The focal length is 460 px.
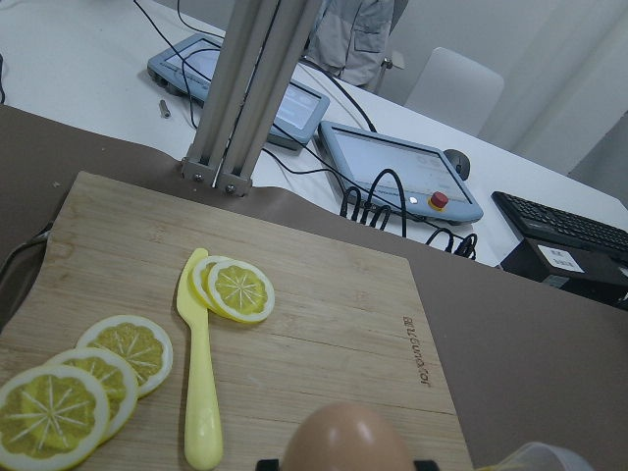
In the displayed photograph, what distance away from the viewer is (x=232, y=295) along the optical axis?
35.7 centimetres

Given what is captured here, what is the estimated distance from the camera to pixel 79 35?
2.670 ft

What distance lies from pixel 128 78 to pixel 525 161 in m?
1.057

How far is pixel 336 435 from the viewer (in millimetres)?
149

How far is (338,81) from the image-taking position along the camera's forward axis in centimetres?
114.6

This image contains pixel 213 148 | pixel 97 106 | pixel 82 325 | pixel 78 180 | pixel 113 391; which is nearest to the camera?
pixel 113 391

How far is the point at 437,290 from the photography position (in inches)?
19.99

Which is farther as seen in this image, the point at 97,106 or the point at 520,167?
the point at 520,167

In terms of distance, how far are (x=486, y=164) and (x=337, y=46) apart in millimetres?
1225

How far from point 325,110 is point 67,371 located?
2.444 ft

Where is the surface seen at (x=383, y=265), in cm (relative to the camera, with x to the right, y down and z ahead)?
(7.3, 2.9, 48.4)

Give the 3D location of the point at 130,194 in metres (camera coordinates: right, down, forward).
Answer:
(-0.163, -0.039, 0.405)

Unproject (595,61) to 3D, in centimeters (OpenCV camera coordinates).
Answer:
(125.0, -78.8, 202.2)

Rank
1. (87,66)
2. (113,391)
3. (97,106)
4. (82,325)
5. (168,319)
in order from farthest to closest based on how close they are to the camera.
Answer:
(87,66) → (97,106) → (168,319) → (82,325) → (113,391)

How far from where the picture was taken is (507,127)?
7.895 ft

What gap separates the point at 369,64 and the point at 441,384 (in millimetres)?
1978

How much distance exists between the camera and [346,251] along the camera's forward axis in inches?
18.71

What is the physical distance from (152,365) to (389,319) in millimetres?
219

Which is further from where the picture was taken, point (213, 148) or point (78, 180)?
point (213, 148)

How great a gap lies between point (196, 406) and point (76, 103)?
1.848 feet

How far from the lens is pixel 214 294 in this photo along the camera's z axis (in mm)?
348

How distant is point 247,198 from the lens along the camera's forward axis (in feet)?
1.597

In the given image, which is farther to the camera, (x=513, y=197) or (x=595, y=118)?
(x=595, y=118)
